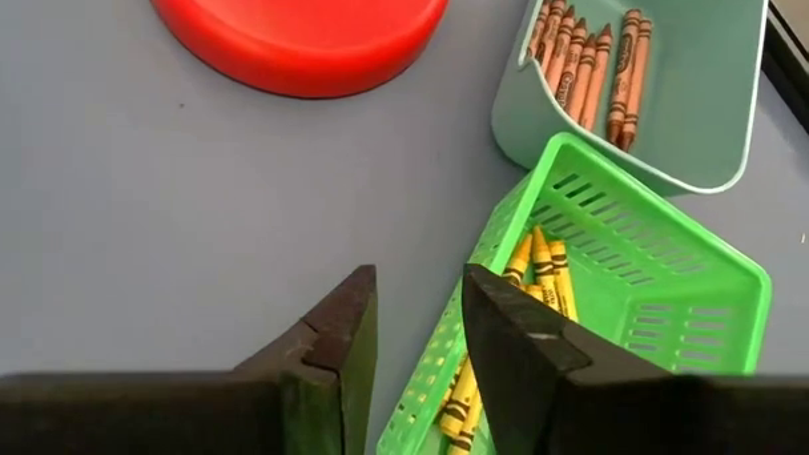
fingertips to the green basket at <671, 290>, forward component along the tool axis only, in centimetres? 8.2
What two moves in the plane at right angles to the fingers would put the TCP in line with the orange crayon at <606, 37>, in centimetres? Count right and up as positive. [11.7, 6.5]
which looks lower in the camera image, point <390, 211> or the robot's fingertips the robot's fingertips
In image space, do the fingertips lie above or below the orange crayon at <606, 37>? below
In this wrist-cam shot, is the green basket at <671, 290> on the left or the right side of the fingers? right
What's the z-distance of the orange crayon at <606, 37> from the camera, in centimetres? 24.6
